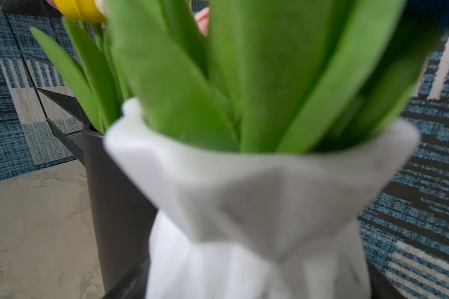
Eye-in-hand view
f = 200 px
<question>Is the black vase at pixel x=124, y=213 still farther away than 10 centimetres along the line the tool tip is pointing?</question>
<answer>No.</answer>
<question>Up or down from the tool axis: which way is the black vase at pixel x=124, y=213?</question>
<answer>Down.</answer>
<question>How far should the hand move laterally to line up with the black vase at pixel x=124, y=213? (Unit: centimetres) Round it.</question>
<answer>Left by 11 centimetres.</answer>
